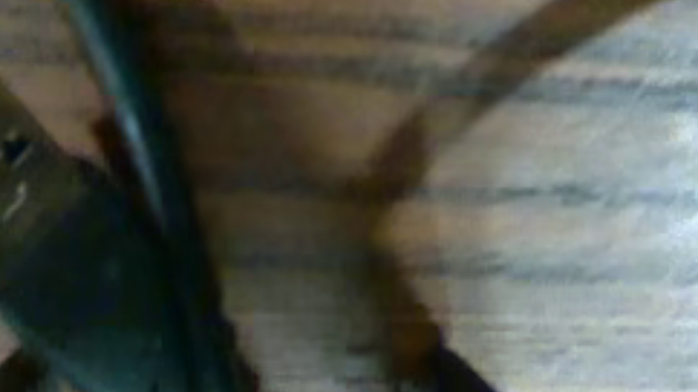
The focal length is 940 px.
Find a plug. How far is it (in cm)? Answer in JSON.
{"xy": [18, 208], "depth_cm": 7.9}
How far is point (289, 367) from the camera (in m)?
0.096
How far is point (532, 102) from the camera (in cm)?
8.3
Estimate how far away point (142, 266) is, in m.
0.084
